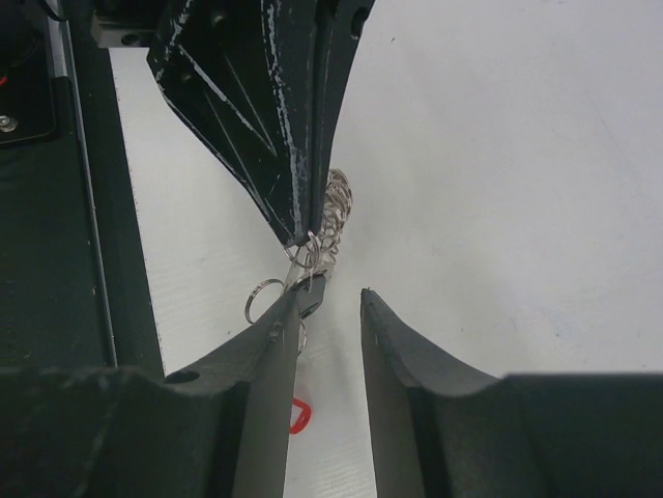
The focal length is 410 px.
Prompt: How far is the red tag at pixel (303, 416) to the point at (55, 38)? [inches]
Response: That's roughly 15.6 in.

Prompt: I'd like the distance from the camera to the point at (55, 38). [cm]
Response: 36.6 cm, roughly.

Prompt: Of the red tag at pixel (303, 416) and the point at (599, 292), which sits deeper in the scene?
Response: The point at (599, 292) is more distant.

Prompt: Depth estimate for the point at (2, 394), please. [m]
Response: 0.033 m.

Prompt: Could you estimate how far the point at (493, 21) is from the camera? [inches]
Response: Roughly 16.7 in.

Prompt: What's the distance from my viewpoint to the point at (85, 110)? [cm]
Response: Approximately 35.3 cm.

